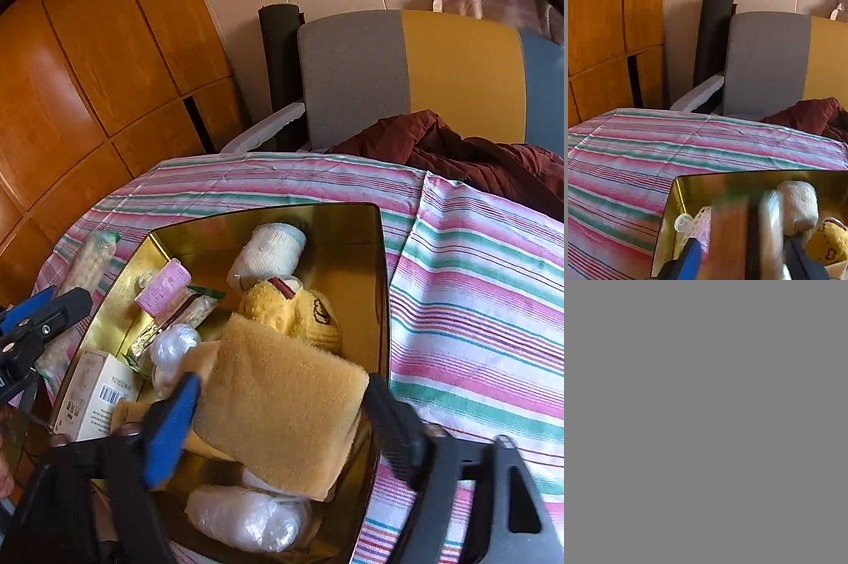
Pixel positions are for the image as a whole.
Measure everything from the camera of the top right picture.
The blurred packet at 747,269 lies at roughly 3 in from the camera.
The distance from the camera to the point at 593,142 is 21 in.
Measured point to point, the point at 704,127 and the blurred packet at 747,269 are 17 in apart.
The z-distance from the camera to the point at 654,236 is 10 in.
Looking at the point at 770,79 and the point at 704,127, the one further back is the point at 770,79.
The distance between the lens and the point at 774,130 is 19 in.
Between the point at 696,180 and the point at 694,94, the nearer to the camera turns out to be the point at 696,180.
